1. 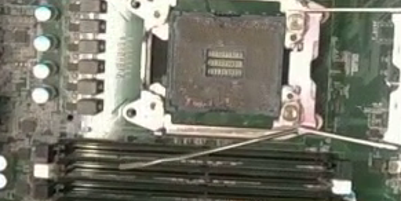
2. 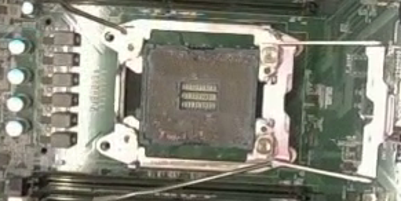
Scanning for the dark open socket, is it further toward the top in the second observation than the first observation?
no
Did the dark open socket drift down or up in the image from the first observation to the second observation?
down
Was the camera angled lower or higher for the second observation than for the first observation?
higher
